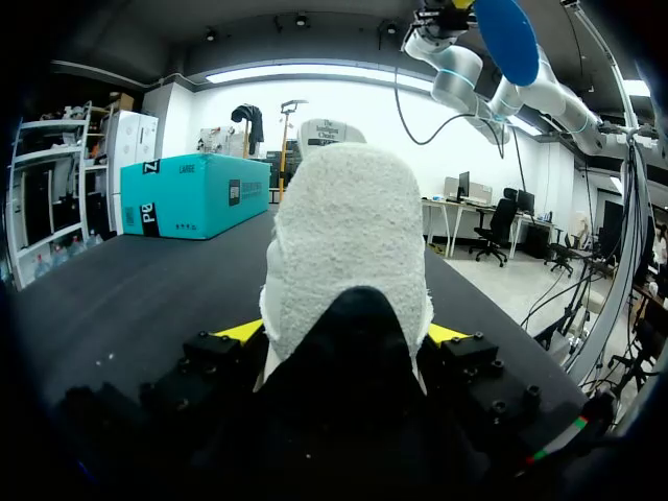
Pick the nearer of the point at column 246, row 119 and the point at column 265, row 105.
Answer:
the point at column 246, row 119
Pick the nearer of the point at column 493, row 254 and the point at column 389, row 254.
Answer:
the point at column 389, row 254
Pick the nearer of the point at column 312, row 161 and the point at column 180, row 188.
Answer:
the point at column 312, row 161
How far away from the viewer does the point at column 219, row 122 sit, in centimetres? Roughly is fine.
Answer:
roughly 272 centimeters
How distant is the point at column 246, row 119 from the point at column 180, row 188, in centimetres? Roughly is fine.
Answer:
roughly 241 centimeters
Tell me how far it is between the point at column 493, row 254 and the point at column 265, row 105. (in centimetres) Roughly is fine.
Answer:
roughly 426 centimeters
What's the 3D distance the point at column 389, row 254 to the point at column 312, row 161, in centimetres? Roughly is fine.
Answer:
roughly 4 centimeters
